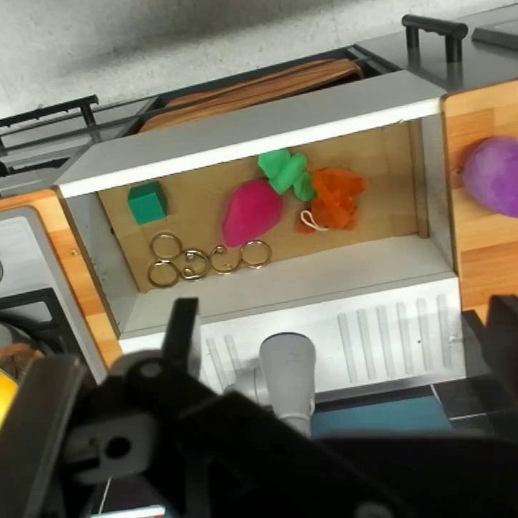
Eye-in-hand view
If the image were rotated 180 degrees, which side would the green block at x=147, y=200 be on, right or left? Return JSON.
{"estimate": "right"}
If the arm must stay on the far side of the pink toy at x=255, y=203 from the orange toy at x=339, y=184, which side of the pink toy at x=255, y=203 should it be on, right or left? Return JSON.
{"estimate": "left"}
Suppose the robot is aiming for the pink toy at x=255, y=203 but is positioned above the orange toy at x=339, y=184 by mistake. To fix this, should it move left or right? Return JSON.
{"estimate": "left"}
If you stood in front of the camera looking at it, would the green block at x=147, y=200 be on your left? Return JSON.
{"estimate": "no"}
